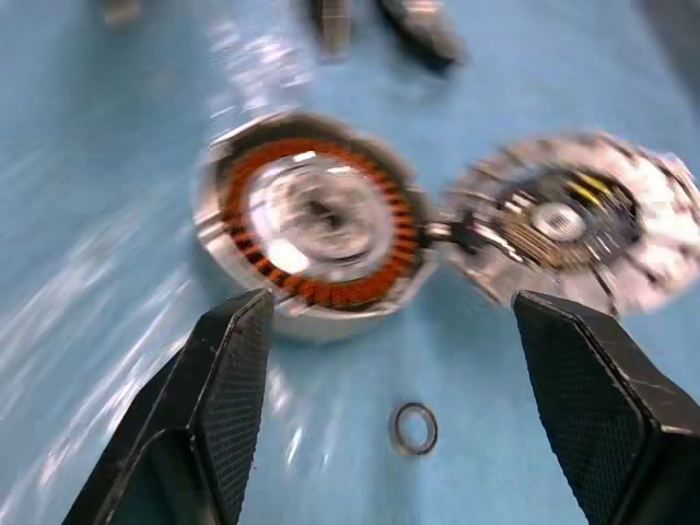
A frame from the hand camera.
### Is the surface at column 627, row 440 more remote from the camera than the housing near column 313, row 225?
No.

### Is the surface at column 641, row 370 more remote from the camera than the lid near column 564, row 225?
No.

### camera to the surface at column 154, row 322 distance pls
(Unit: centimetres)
About 15.5 centimetres from the camera.

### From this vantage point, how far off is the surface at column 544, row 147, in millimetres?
Approximately 185 millimetres.

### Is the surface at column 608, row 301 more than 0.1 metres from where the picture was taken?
Yes.

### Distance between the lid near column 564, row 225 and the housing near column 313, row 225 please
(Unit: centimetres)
I get 9.6 centimetres.

